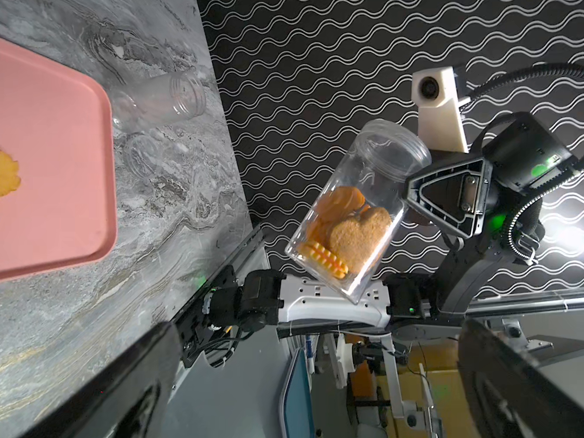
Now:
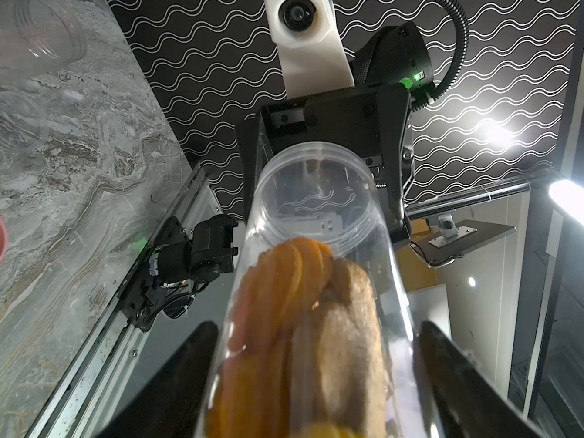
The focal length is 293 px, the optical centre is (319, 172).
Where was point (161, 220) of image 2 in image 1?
[220, 265]
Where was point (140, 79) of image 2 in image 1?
[228, 145]
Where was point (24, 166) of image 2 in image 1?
[140, 190]
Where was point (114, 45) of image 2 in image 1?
[216, 118]
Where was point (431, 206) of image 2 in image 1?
[493, 305]
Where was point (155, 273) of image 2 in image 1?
[206, 311]
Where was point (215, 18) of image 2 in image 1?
[293, 104]
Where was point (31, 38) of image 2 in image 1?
[176, 97]
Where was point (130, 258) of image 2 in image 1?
[189, 291]
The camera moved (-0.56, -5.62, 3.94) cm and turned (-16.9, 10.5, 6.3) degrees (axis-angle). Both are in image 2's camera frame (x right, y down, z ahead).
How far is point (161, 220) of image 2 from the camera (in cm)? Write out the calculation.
Match in image 1: (220, 265)
Lens distortion: small, but non-square pixels can throw off triangulation
Estimated depth ≈ 56.8 cm
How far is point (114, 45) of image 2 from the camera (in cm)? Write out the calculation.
Match in image 1: (216, 118)
Lens distortion: small, but non-square pixels can throw off triangulation
Estimated depth ≈ 54.3 cm
